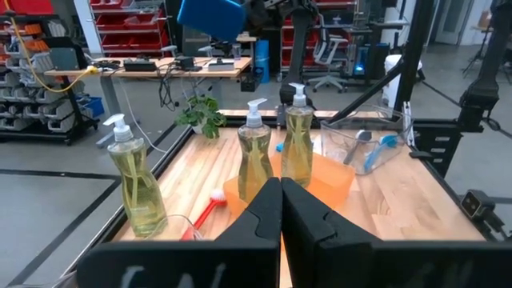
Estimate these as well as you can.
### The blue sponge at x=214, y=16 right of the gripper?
nope

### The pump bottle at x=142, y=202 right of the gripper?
nope

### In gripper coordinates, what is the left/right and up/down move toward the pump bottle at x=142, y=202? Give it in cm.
It's 22.8 cm left and 20.9 cm down.

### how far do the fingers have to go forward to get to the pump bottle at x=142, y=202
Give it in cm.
About 32.1 cm, forward only.

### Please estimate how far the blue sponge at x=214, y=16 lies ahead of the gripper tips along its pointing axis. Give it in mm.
Around 374 mm forward.

